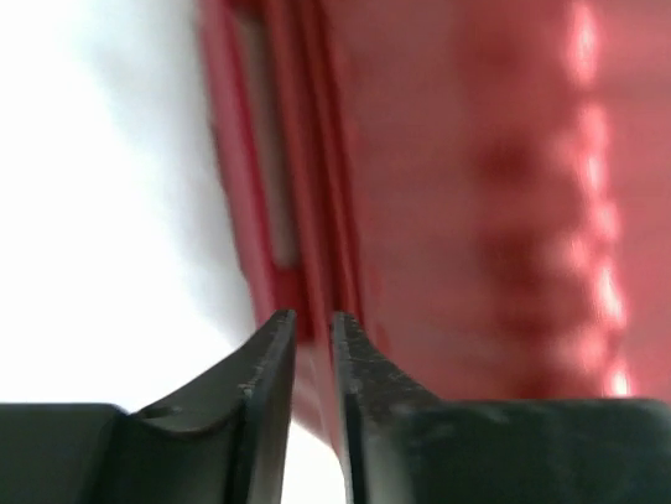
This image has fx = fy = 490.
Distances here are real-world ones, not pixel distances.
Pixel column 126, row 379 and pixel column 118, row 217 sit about 10.1 centimeters from each other.
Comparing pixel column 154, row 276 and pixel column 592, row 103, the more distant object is pixel column 154, row 276.
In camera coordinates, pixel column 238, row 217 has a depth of 28.1 centimeters.
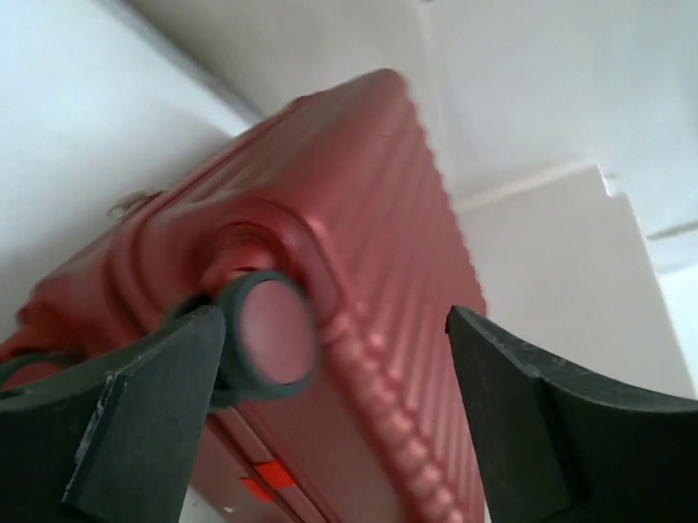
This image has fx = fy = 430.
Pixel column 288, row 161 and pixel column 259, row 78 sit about 42.9 centimeters from each other.
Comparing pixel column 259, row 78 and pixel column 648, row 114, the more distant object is pixel column 648, row 114.
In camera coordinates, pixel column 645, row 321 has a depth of 82.3 centimeters.
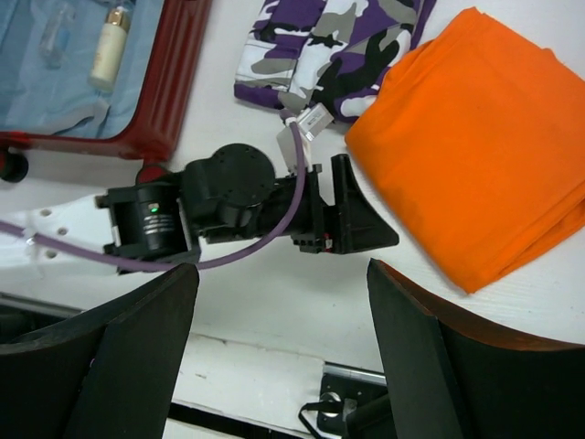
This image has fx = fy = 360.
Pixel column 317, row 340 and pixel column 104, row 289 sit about 35.5 centimeters from each other.
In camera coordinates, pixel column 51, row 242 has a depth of 27.4 centimeters.
